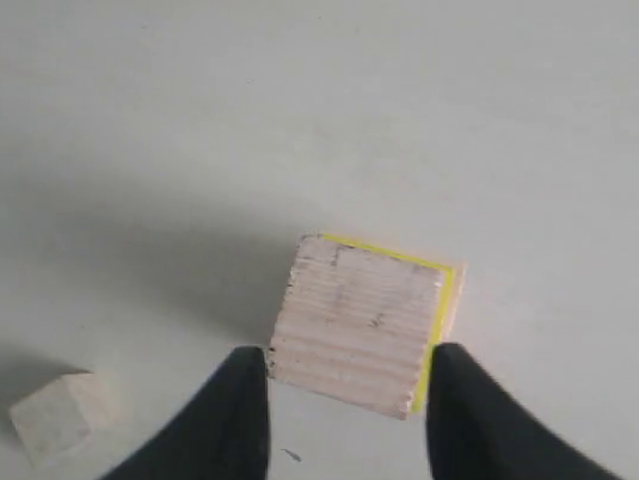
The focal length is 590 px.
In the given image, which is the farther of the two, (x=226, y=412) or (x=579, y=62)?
(x=579, y=62)

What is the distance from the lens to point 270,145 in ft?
1.353

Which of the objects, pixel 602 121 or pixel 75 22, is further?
pixel 75 22

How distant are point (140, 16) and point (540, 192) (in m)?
0.316

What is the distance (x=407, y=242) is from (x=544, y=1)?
0.632 feet

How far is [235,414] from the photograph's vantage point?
94 mm

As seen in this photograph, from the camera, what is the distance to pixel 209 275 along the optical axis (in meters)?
0.404

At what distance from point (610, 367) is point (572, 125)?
0.155 meters

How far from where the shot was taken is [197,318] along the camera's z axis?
0.400 m

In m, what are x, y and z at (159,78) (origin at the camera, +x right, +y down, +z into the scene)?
(-0.117, -0.118, 0.434)

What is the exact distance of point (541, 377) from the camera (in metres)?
0.363

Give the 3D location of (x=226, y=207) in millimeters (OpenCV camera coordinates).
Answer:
(-64, -23, 410)

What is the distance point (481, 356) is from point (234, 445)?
0.301 meters

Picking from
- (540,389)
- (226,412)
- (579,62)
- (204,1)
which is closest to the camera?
(226,412)

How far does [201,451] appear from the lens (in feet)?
0.256

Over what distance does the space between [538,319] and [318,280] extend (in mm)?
221

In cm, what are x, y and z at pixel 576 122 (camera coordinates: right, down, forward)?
(17.0, -7.8, 38.4)

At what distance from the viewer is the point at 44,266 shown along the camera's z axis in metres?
0.422

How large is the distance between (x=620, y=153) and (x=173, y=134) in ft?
0.996

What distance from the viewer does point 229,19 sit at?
433mm

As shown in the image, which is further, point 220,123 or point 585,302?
point 220,123

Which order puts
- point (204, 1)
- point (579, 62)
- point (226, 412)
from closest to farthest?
point (226, 412) < point (579, 62) < point (204, 1)

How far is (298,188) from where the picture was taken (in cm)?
40.4
